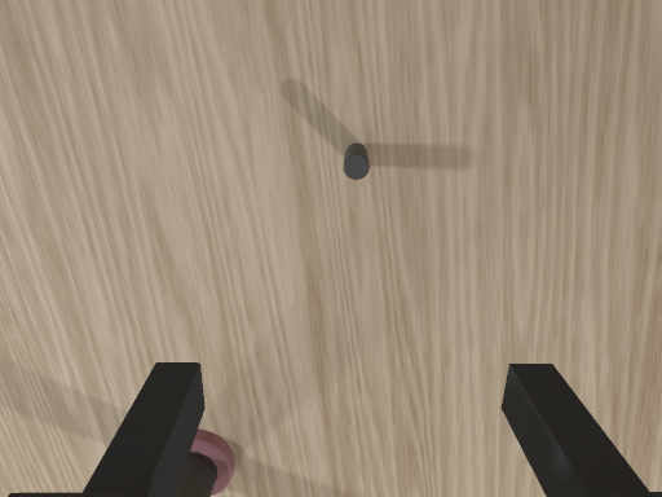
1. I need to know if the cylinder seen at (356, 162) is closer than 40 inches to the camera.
yes
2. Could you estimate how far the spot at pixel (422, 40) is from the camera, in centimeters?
41.4
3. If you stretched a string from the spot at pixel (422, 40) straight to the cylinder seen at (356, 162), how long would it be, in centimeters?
13.6
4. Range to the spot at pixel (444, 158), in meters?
0.447
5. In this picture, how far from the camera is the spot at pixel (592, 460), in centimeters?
11.0
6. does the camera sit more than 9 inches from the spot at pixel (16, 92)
yes
